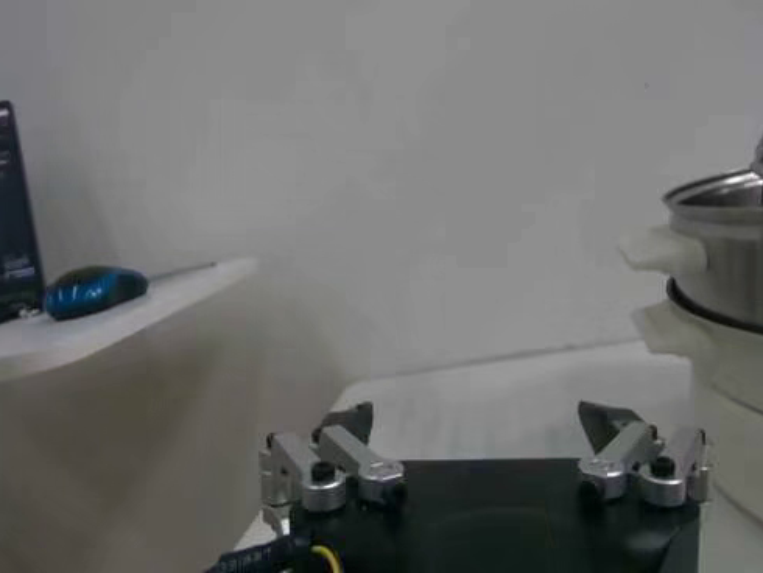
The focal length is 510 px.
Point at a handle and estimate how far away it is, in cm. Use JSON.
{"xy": [661, 251], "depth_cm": 34.4}
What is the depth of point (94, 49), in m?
0.681
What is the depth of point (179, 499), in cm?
84.8
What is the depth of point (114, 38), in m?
0.675
